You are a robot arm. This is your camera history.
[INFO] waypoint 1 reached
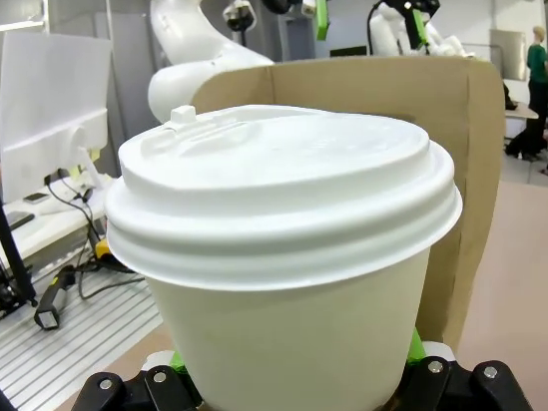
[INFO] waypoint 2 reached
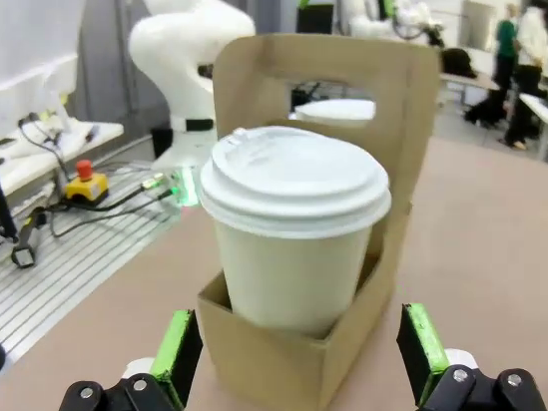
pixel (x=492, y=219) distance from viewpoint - 43.8cm
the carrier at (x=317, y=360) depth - 17.7cm
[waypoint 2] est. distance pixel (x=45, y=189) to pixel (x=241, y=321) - 89.0cm
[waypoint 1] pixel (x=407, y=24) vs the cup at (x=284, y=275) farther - pixel (x=407, y=24)
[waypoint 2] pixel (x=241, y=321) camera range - 19.3cm
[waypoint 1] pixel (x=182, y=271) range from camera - 6.2cm
